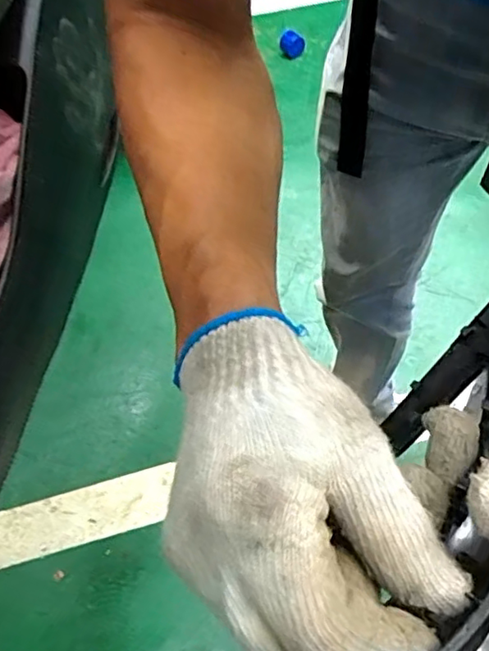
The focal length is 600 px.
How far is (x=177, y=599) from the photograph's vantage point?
0.95 m

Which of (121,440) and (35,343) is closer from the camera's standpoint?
(35,343)

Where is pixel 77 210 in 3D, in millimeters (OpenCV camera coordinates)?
(-174, -120, 639)

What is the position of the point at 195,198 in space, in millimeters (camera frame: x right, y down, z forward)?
(-23, -60, 286)

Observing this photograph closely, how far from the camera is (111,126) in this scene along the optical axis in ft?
2.45

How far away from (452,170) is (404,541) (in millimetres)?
533

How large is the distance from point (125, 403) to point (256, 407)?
1.00 m

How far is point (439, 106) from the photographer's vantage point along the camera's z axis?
55.3 centimetres

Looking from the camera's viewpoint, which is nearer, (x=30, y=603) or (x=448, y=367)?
(x=448, y=367)

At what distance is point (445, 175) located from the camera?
2.107 ft

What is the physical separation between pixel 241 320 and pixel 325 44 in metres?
1.07

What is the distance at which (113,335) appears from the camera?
1.22 meters

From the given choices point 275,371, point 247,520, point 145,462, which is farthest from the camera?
point 145,462

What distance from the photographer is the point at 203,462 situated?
0.20 meters

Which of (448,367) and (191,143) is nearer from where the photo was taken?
(191,143)

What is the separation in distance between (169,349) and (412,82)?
778 mm

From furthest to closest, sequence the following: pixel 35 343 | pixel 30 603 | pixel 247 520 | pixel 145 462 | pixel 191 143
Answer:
1. pixel 145 462
2. pixel 30 603
3. pixel 35 343
4. pixel 191 143
5. pixel 247 520

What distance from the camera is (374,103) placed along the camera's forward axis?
584mm

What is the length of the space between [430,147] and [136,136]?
386mm

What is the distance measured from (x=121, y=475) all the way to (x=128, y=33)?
90.1 cm

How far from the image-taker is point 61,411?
1139 mm

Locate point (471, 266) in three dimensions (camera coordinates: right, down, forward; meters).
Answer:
(0.483, -0.125, 1.263)

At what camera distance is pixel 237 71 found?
12.90 inches
